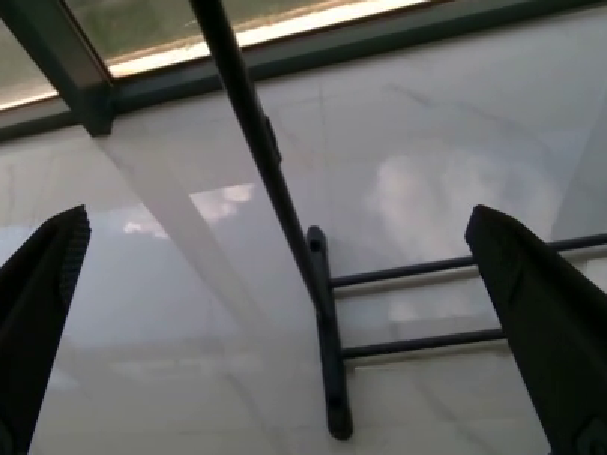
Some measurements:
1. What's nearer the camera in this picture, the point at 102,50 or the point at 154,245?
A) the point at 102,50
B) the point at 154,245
B
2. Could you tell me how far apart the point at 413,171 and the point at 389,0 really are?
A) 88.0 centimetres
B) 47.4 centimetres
B
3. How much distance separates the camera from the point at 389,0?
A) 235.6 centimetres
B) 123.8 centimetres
B
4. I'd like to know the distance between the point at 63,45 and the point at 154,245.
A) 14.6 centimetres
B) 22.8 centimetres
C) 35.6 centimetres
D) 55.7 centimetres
D
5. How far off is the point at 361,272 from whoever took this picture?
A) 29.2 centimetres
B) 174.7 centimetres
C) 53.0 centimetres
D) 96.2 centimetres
D
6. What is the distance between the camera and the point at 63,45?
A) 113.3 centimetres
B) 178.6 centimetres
A
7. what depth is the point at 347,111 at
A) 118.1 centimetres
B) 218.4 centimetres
A
